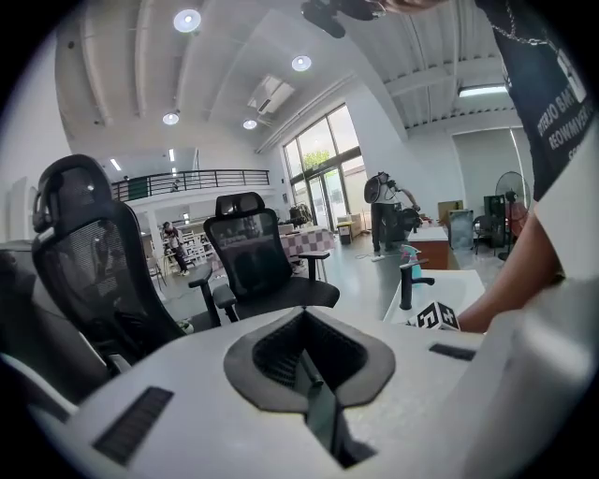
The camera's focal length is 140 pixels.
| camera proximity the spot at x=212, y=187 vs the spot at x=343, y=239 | spot at x=343, y=239 |
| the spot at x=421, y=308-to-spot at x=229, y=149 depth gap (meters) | 5.11 |
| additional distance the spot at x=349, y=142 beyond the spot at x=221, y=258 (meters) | 3.23 |
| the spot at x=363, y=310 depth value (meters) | 1.22 |
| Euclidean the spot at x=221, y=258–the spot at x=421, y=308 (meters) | 1.07 |
